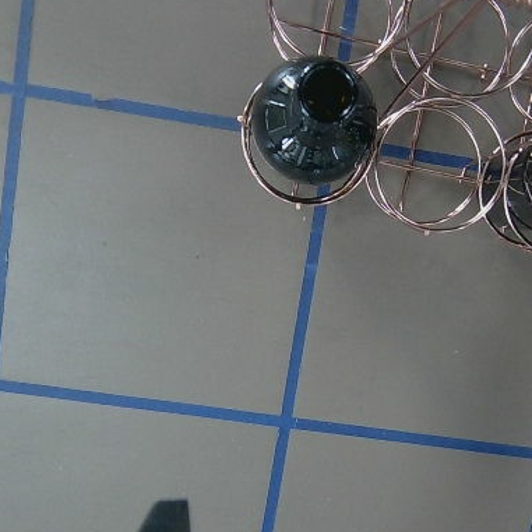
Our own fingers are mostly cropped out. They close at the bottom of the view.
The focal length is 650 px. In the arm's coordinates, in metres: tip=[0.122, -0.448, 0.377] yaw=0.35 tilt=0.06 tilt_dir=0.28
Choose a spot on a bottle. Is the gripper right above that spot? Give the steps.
Bottle: pixel (314, 109)
Going straight down, the gripper lands at: (323, 296)
Error right in the picture ≈ -0.013 m
Error up in the picture ≈ 0.114 m
Picture right, in the arm's axes = (cos(yaw), sin(yaw)) = (cos(0.35), sin(0.35)) = (0.939, 0.343)
Picture up, in the arm's axes = (-sin(yaw), cos(yaw)) = (-0.343, 0.939)
Move = error right × picture right + error up × picture up = -0.013 × (0.939, 0.343) + 0.114 × (-0.343, 0.939) = (-0.051, 0.103) m
Target = tip + move = (0.122, -0.448) + (-0.051, 0.103) = (0.071, -0.345) m
Length of the move = √((-0.051)² + 0.103²) = 0.115 m
Lined up (within 0.02 m)? 0.115 ≥ 0.02, so no
